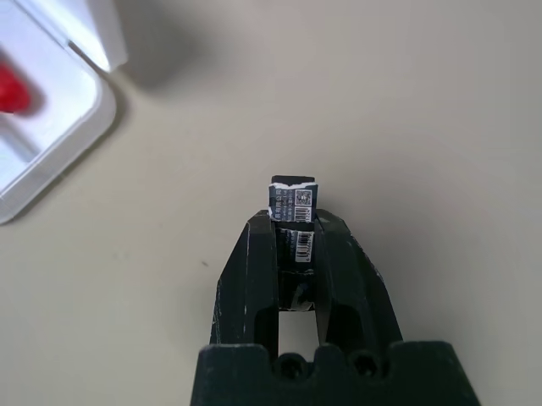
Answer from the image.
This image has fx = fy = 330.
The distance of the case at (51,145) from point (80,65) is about 4 cm.
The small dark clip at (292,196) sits 12 cm from the camera.
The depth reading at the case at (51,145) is 14 cm.
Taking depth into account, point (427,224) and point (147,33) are 16 cm apart.
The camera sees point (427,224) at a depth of 15 cm.
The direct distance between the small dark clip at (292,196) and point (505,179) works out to 11 cm.
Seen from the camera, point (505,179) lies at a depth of 15 cm.
